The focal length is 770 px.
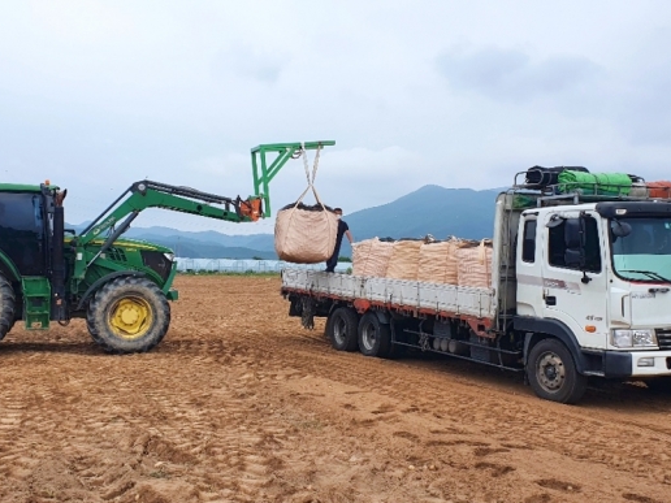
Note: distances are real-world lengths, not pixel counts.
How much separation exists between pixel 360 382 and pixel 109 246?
5217mm

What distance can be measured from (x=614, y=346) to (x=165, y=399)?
5.00 meters

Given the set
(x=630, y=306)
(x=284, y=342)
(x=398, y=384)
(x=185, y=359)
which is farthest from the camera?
(x=284, y=342)

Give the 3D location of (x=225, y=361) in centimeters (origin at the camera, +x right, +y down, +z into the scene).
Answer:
(-168, 169, 1180)

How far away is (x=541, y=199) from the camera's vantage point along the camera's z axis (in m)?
9.69

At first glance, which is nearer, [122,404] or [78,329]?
[122,404]

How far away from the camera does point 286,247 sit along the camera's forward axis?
41.4 ft

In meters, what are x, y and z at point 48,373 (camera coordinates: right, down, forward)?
(-3.75, 1.60, 10.16)

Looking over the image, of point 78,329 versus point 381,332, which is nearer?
point 381,332

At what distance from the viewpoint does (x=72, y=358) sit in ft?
38.2

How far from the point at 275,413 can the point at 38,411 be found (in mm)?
2408

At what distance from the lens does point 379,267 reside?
12610 millimetres

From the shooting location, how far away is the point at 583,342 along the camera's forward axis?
863 centimetres

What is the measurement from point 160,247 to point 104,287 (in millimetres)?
1381

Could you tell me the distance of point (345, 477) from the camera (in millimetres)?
5860

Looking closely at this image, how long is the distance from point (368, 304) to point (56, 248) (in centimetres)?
501

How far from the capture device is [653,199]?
30.4 ft

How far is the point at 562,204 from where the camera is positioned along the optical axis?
30.9ft

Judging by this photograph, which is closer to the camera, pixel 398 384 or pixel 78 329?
pixel 398 384

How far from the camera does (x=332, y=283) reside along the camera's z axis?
13617mm

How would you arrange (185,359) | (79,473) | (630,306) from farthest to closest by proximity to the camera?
1. (185,359)
2. (630,306)
3. (79,473)

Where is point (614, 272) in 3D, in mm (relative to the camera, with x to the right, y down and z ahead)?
(3066, 229, 8352)

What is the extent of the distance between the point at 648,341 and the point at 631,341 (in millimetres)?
203
